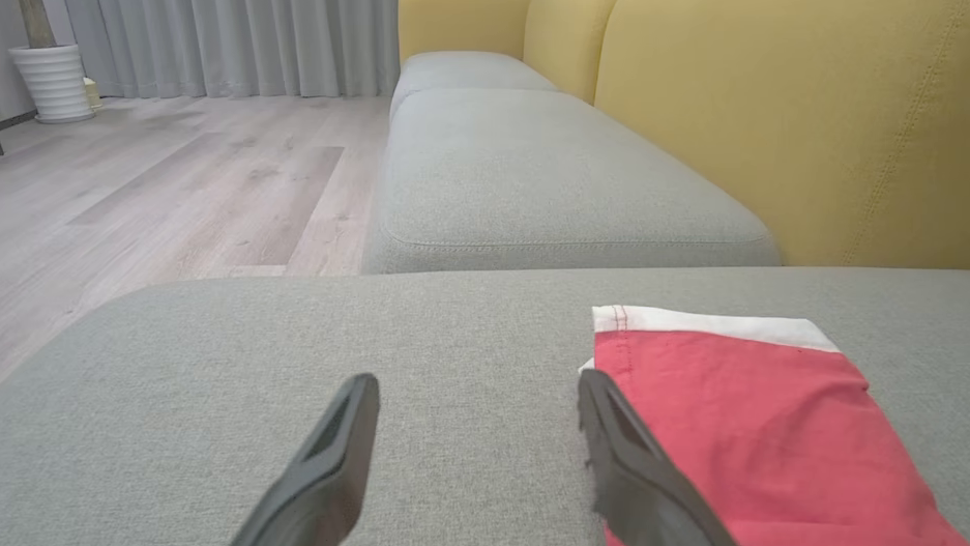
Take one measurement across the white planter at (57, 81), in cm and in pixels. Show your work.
Actual span ≈ 28.2 cm
Edges: (28, 88), (83, 76)
Span in the image = √((83 - 28)² + (88 - 76)²) = 56 px
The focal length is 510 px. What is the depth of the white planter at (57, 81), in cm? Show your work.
Distance = focal length · actual span / span in the image = 510 · 28.2 / 56 = 256.8 cm
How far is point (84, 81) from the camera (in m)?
2.721
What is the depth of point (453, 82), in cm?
164.5
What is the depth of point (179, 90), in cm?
335.7
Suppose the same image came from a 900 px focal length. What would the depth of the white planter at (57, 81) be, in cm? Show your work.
Distance = focal length · actual span / span in the image = 900 · 28.2 / 56 = 453.2 cm
